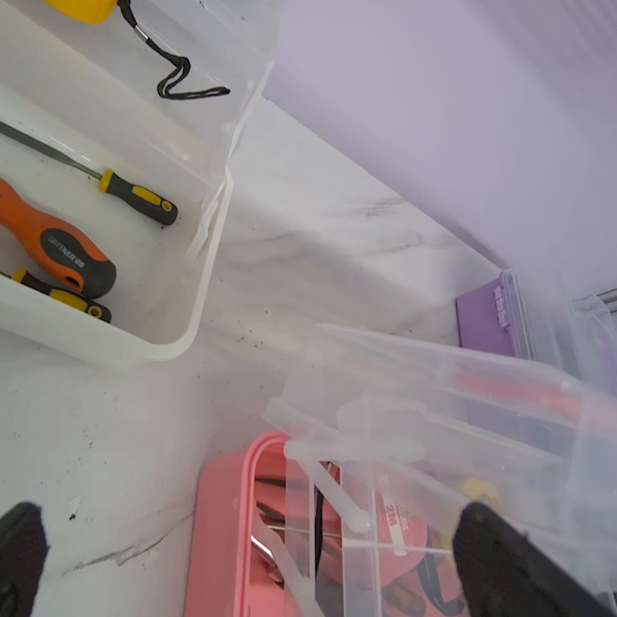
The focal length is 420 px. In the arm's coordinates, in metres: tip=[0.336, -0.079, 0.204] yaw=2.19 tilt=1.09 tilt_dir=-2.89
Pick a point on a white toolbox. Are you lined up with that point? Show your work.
White toolbox: at (57, 118)
Where the gripper would land if lowered vertically: (64, 533)
Gap right in the image: about -0.063 m
Gap up in the image: about 0.262 m
Image right, in the arm's axes = (cos(yaw), sin(yaw)) = (cos(2.19), sin(2.19)) = (-0.580, 0.814)
Image up, in the arm's axes = (-sin(yaw), cos(yaw)) = (-0.814, -0.580)
Move = gap right * image right + gap up * image up = -0.063 * (-0.580, 0.814) + 0.262 * (-0.814, -0.580) = (-0.177, -0.203) m
Target = tip + move = (0.336, -0.079) + (-0.177, -0.203) = (0.159, -0.282) m
Length of the move = sqrt((-0.177)^2 + (-0.203)^2) = 0.269 m
Lined up (within 0.02 m)? 0.269 >= 0.02, so no
